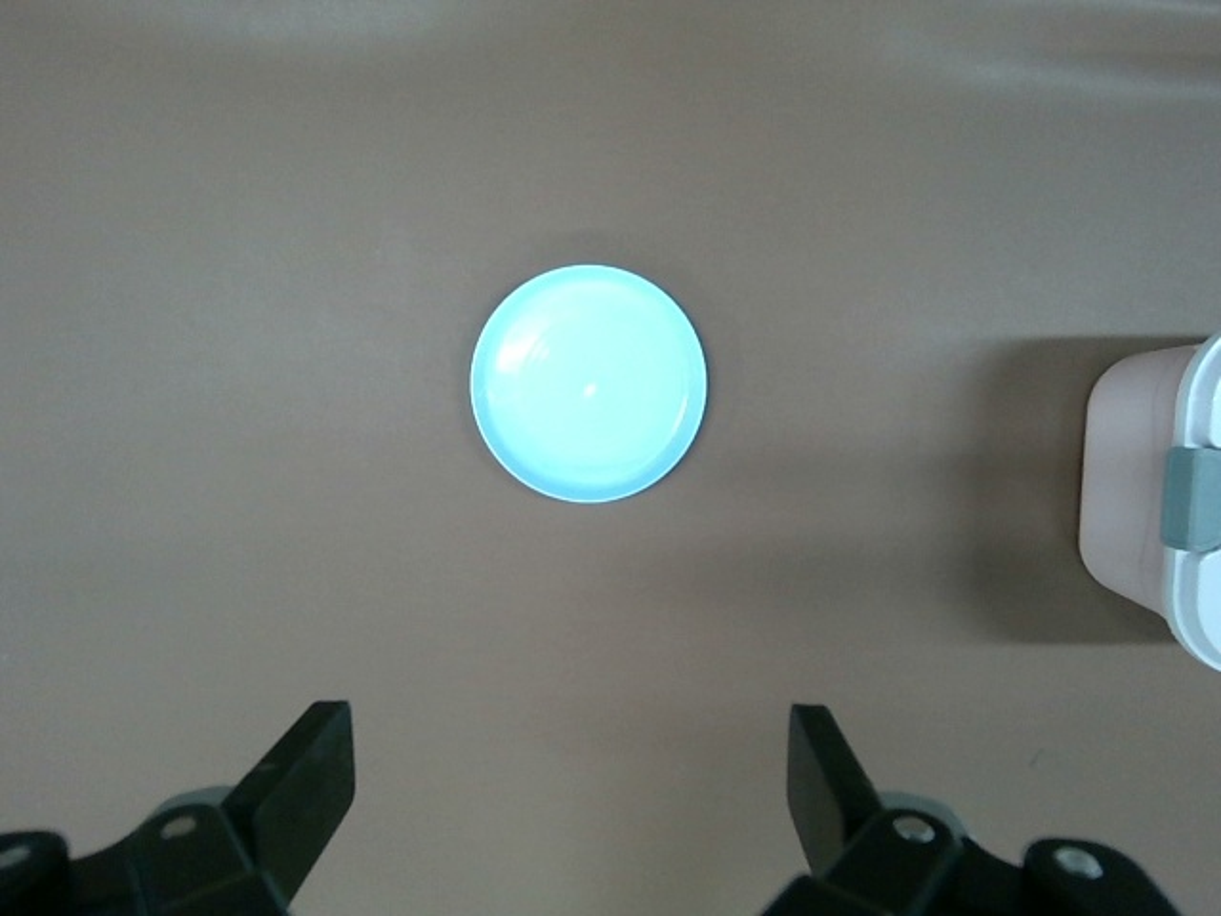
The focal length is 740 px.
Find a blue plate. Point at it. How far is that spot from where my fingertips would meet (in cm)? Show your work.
Where the fingertips would meet: pixel (570, 745), depth ≈ 16.4 cm
Blue plate: pixel (586, 371), depth ≈ 59.0 cm
Ahead = object depth - fingertip depth = 59.0 - 16.4 = 42.6 cm
Right of the fingertips ≈ -1.4 cm
Down from the fingertips ≈ -13.8 cm
Distance = √(ahead² + right² + down²) = √(42.6² + (-1.4)² + (-13.8)²) = 44.8 cm
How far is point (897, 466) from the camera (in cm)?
60.8
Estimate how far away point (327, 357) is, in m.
0.595
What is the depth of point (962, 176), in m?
0.585
